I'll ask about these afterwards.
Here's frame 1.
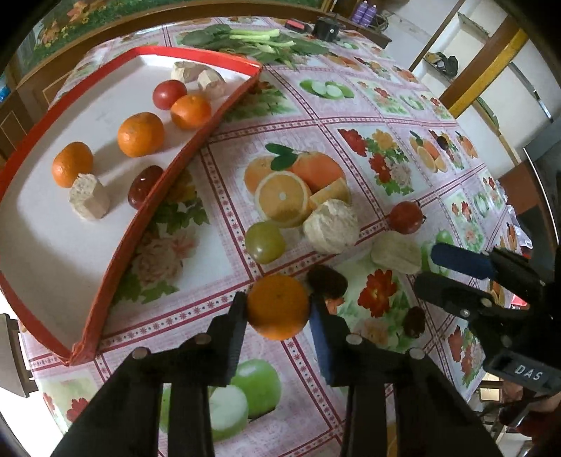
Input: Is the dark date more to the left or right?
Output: left
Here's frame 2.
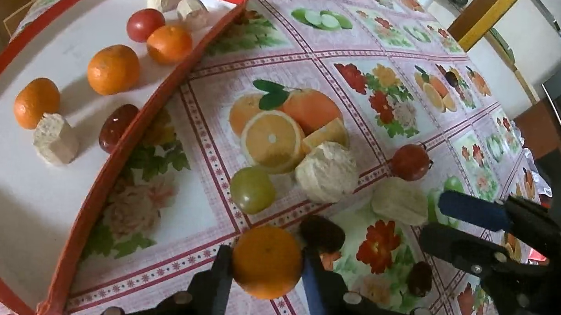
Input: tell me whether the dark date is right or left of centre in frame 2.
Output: left
